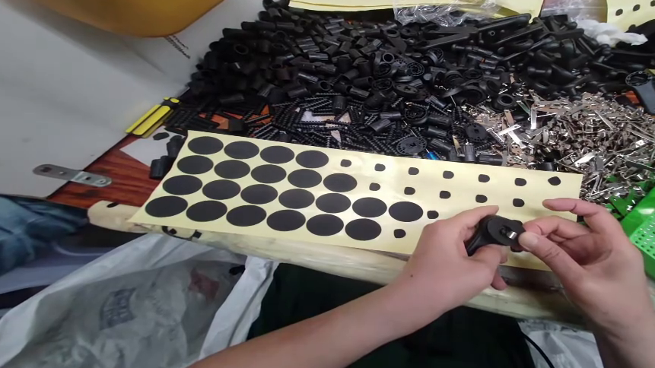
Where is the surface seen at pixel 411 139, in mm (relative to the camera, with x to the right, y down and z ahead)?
(106, -74, 293)

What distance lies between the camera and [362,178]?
29.9 centimetres

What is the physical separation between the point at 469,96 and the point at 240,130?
31.9cm

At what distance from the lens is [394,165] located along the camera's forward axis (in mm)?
288

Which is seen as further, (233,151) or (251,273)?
(251,273)

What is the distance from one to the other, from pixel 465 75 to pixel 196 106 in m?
0.394

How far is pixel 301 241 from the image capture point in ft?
0.959

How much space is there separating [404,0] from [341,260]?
541mm

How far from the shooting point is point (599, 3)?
241mm

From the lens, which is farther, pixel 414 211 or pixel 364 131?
pixel 364 131

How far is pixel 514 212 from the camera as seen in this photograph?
23.4cm

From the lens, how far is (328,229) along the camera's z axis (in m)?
0.291

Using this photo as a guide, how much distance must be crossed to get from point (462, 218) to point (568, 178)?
153mm

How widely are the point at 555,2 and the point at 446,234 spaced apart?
1.935 ft

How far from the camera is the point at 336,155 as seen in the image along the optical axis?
1.014 ft

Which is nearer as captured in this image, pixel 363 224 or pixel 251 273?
pixel 363 224

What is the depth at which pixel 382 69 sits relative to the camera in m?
0.321

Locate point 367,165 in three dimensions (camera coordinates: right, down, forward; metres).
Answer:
(0.048, -0.029, 0.298)

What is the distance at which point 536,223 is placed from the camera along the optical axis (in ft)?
0.624

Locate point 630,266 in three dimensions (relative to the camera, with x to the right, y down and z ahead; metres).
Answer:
(0.216, 0.086, 0.134)

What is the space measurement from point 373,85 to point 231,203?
0.263 m
